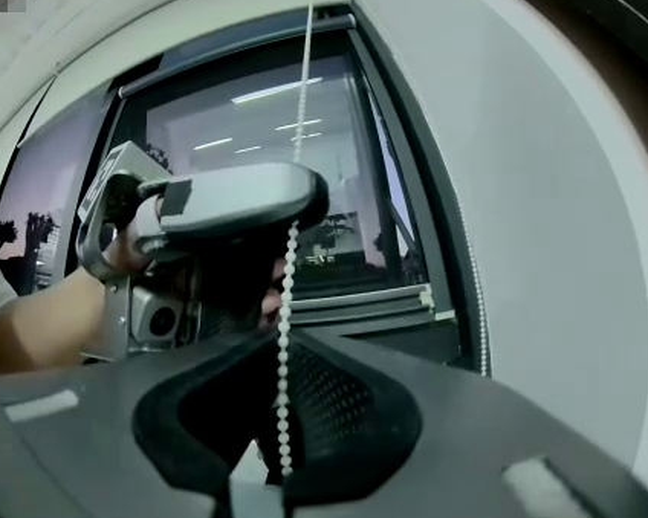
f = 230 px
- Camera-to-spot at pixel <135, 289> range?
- 10.6 cm
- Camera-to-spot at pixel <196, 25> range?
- 46.0 cm
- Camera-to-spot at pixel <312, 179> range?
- 9.5 cm
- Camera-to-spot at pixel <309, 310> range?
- 37.9 cm
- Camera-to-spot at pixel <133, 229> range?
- 10.5 cm
